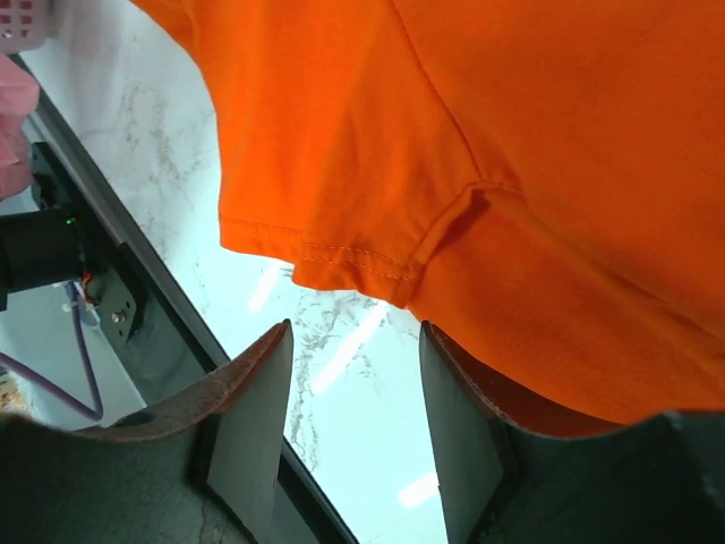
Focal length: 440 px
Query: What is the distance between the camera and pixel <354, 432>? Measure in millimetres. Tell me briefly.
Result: Pixel <354, 432> has a depth from the camera of 235 millimetres.
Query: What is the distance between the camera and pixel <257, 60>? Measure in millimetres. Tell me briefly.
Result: Pixel <257, 60> has a depth from the camera of 181 millimetres.
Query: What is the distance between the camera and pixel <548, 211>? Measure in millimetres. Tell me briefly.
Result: Pixel <548, 211> has a depth from the camera of 124 millimetres.
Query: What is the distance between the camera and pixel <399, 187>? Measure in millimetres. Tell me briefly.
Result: Pixel <399, 187> has a depth from the camera of 156 millimetres.
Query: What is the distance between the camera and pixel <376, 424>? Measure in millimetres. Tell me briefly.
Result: Pixel <376, 424> has a depth from the camera of 222 millimetres.
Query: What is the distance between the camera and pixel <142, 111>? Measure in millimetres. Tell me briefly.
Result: Pixel <142, 111> has a depth from the camera of 289 millimetres.
